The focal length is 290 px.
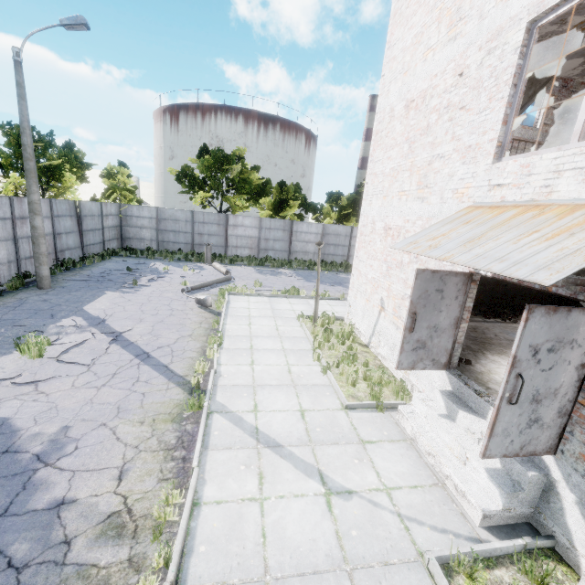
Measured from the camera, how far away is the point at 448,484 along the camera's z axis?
4.88m

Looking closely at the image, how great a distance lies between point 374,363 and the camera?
8.97 meters

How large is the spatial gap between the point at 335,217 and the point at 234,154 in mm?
13380

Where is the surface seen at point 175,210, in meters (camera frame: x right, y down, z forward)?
(-9.95, -6.93, 24.78)

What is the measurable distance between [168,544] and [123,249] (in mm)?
25256

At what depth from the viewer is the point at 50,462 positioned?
4.61 meters

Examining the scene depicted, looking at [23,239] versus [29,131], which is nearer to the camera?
[29,131]

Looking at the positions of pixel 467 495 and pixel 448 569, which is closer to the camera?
pixel 448 569

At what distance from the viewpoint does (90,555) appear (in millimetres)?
3463

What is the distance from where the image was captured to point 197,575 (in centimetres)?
338

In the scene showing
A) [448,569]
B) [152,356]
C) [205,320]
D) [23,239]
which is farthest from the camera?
[23,239]

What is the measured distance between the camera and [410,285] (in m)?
7.80

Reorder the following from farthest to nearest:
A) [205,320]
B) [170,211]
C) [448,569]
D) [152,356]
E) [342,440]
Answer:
[170,211]
[205,320]
[152,356]
[342,440]
[448,569]

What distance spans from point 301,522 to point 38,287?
14.4m

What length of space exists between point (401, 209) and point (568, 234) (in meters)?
5.37

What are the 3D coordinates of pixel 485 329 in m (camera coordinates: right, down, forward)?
(6.21, 1.19, 9.40)

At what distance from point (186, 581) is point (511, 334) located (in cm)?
1019

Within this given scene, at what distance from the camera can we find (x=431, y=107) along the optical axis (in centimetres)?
731

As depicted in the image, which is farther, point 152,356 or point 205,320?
point 205,320

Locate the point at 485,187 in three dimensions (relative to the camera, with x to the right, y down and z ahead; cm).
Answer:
(367, -199, 555)

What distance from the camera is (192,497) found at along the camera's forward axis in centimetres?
412

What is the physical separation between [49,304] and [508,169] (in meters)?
14.4

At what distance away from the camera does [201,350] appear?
8.68 meters
